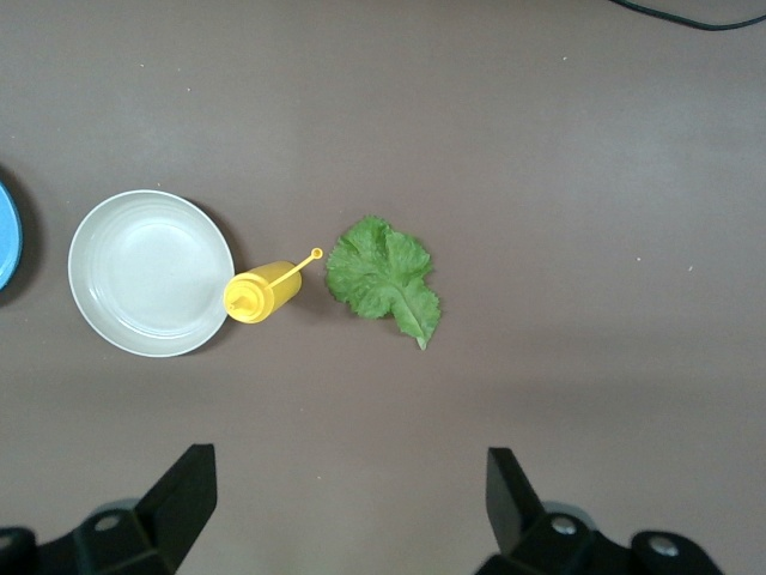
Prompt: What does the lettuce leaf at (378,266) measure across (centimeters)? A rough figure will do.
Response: ~14 centimeters

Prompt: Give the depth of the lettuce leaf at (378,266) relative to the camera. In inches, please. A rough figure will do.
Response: ~22 inches

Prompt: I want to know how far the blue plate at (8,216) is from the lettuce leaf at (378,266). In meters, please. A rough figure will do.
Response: ~0.44 meters

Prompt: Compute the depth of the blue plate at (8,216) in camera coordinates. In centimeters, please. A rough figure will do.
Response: ~54 centimeters

